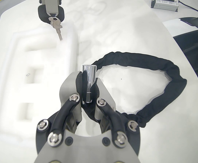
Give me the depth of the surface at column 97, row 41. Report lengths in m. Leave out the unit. 0.251
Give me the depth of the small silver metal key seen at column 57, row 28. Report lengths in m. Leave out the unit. 0.196
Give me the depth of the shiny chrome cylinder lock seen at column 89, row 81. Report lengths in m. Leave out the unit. 0.110
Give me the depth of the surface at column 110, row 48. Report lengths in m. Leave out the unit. 0.242
